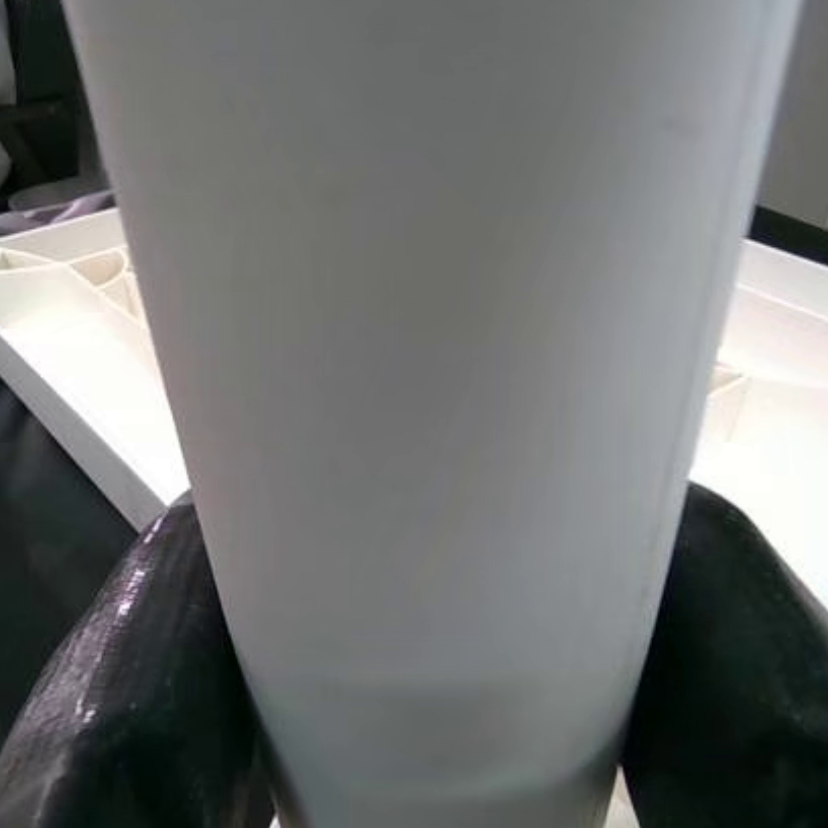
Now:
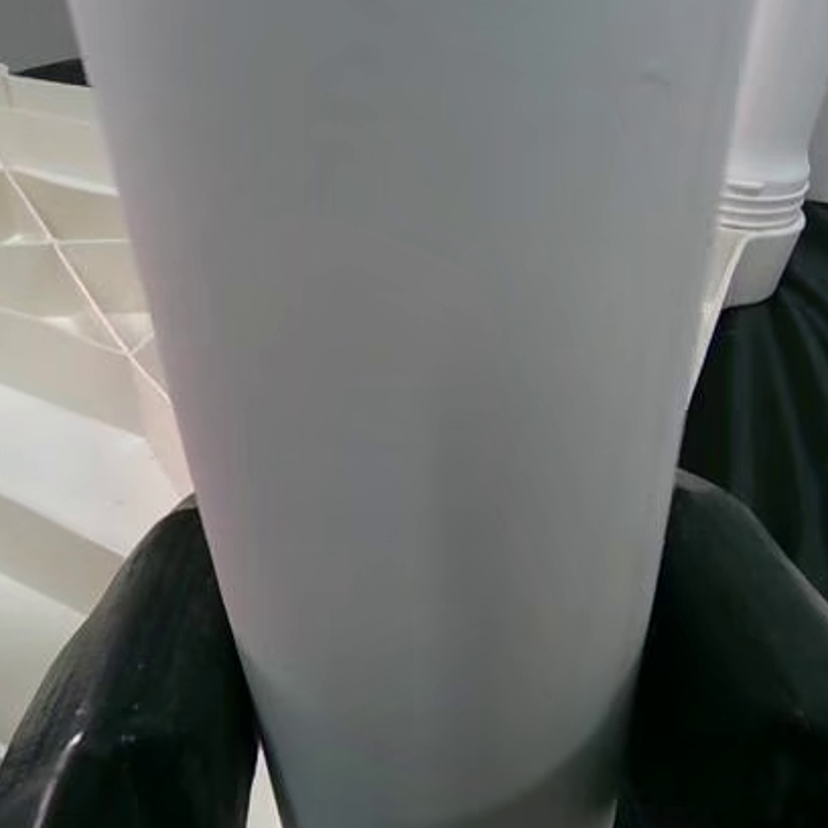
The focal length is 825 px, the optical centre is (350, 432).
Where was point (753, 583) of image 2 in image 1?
on the gripper
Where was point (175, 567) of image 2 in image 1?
on the gripper
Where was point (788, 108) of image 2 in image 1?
out of view
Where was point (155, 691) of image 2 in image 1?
on the gripper
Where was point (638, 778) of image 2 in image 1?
on the gripper
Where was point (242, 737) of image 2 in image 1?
on the gripper
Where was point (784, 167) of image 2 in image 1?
out of view
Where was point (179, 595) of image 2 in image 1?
on the gripper
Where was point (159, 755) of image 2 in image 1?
on the gripper
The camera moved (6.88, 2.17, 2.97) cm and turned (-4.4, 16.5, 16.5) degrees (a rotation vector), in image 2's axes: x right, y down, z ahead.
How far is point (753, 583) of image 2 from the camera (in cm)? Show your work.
Match in image 1: it moves with the camera, so can't triangulate
Depth ~ 6.0 cm
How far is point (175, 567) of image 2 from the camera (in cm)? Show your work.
Match in image 1: it moves with the camera, so can't triangulate
Depth ~ 6.6 cm
